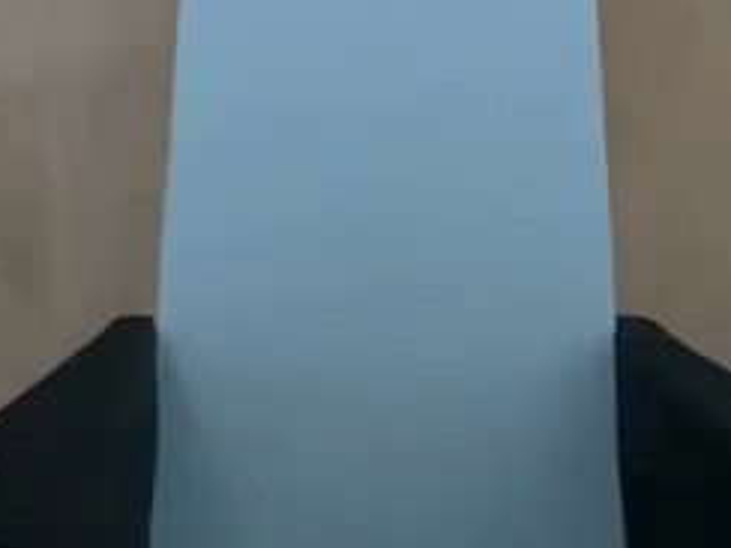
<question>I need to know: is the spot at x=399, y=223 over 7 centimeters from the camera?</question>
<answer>Yes.</answer>
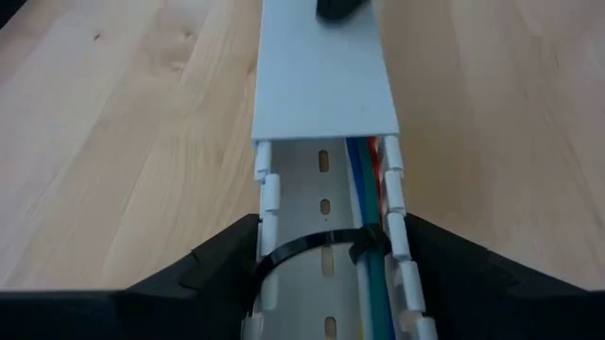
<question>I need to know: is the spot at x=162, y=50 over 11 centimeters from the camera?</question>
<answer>Yes.</answer>
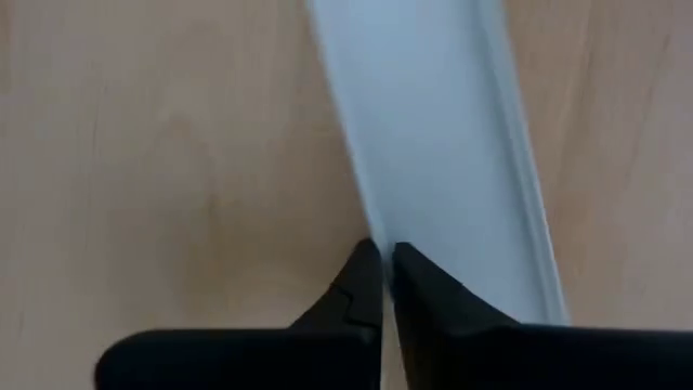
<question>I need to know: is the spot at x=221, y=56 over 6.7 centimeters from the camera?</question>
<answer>Yes.</answer>
